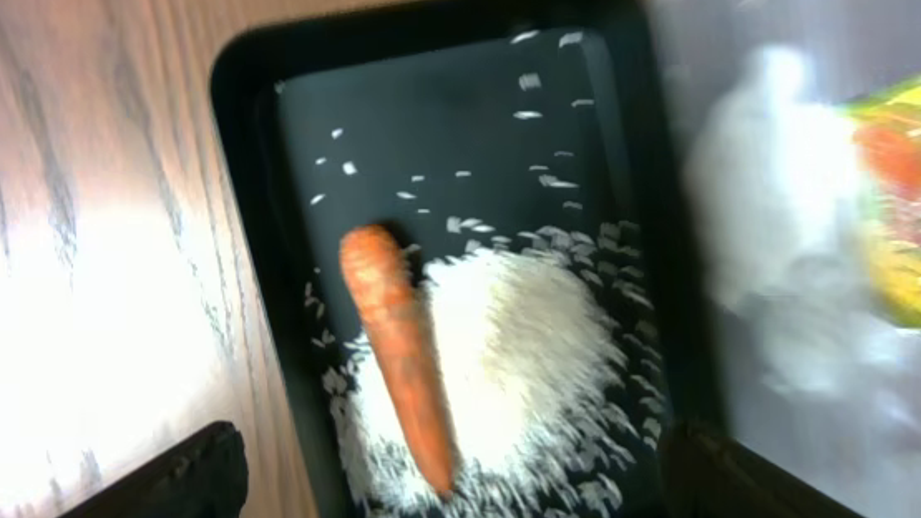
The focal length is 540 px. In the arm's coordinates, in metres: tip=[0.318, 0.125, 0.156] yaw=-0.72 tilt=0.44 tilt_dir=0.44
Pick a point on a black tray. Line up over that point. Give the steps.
Black tray: pixel (395, 73)
Going straight down, the gripper lands at: (385, 319)
Error right in the picture ≈ 0.005 m
Error up in the picture ≈ 0.111 m
Picture right, in the arm's axes = (cos(yaw), sin(yaw)) = (cos(-0.72), sin(-0.72)) = (0.752, -0.659)
Picture up, in the arm's axes = (-sin(yaw), cos(yaw)) = (0.659, 0.752)
Move = error right · picture right + error up · picture up = 0.005 · (0.752, -0.659) + 0.111 · (0.659, 0.752) = (0.077, 0.080) m
Goal = tip + move = (0.318, 0.125) + (0.077, 0.080) = (0.395, 0.205) m
Distance to move = √(0.077² + 0.080²) = 0.111 m
Lined up before moving (within 0.02 m)? 0.111 ≥ 0.02, so no
